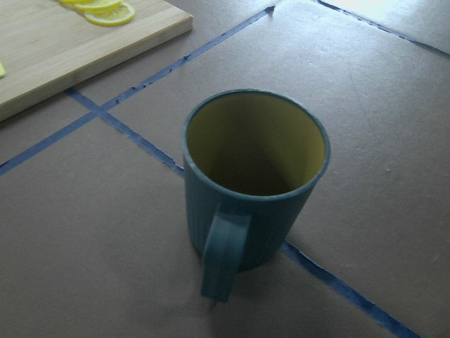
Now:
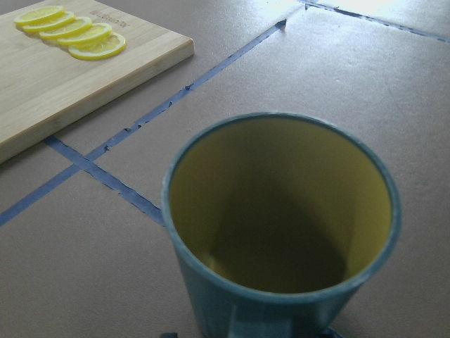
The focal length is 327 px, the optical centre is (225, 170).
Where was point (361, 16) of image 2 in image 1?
[339, 9]
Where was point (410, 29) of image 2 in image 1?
[378, 26]
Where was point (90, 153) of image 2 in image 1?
[104, 105]
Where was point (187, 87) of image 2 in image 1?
[185, 57]
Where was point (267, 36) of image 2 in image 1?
[257, 19]
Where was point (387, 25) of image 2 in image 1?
[359, 20]
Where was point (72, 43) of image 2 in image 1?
[87, 9]
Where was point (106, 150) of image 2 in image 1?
[117, 103]
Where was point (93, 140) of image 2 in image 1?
[107, 94]
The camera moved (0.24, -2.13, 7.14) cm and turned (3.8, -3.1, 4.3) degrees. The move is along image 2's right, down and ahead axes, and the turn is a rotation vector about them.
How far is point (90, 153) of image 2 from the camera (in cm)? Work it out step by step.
In image 1: (104, 105)
Lens distortion: small
With the camera's turn undone = (104, 105) rotated by (-3.8, 3.1, -4.3) degrees = (121, 137)
Shift in x = 121 - 90 = 31 px
Pixels from centre = 121 - 225 = -104 px
Depth = (focal length * move right - pixels from centre * move ahead) / shift = (327 * 0.24 - (-104) * 7.14) / 31 = (78.48 - (-742.56)) / 31 = 821.04 / 31 = 26.5 cm
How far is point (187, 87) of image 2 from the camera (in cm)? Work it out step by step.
In image 1: (185, 57)
Lens distortion: small
With the camera's turn undone = (185, 57) rotated by (-3.8, 3.1, -4.3) degrees = (196, 84)
Shift in x = 196 - 187 = 9 px, too small to triangulate
Depth ≈ 32.4 cm
